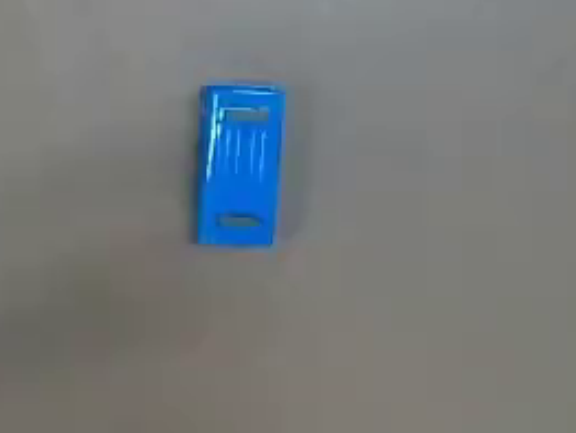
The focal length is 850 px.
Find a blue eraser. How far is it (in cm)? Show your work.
Location: (240, 113)
Edges: (237, 244), (243, 84)
Size in the image = √((243 − 237)² + (244 − 84)²) = 160 px
Physical size ≈ 10.9 cm
Distance = focal length × physical size ÷ size in the image = 850 × 10.9 ÷ 160 = 57.9 cm
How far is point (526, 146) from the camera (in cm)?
60.4
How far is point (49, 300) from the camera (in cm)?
62.0
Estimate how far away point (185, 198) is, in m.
0.61
